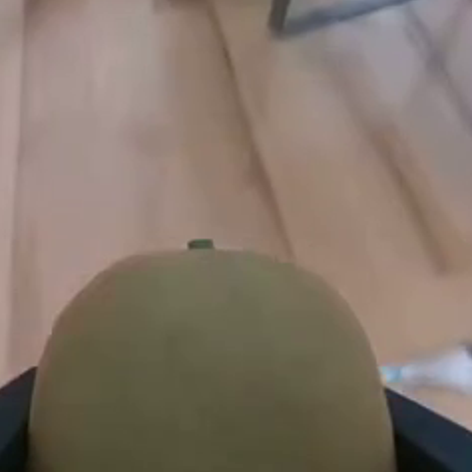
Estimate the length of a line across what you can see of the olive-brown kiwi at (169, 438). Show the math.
Physical size ≈ 4.5 cm
Edge pixels: (28, 438), (393, 438)
Size in pixels = 393 - 28 = 365 px
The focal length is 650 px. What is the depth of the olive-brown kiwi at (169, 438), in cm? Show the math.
Distance = focal length × physical size / size in pixels = 650 × 4.5 / 365 = 8.0 cm
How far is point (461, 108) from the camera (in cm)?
41.1
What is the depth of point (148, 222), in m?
0.33
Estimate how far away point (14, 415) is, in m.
0.09
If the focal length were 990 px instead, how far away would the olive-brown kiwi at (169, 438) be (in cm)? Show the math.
Distance = focal length × physical size / size in pixels = 990 × 4.5 / 365 = 12.2 cm
